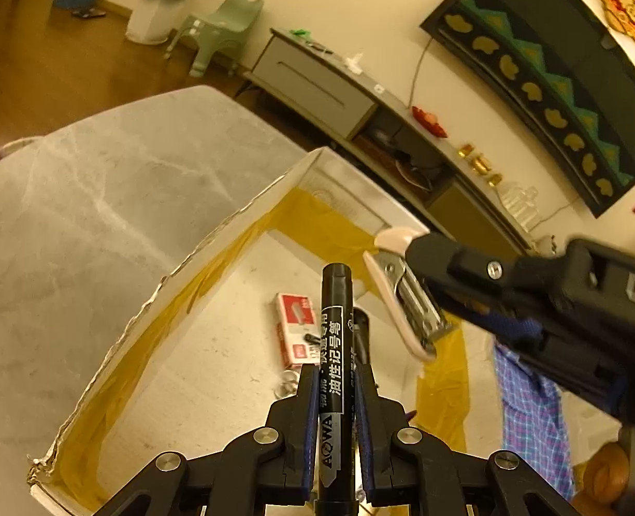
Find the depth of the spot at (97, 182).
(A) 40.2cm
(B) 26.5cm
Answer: B
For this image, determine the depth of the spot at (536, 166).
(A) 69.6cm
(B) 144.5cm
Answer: B
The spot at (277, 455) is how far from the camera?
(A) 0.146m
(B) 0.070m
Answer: B
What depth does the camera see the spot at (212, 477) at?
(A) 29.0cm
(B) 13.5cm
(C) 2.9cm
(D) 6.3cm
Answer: D
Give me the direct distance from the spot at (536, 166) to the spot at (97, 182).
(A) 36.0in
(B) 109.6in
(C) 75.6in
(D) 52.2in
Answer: C
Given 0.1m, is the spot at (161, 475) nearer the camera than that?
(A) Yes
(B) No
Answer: A
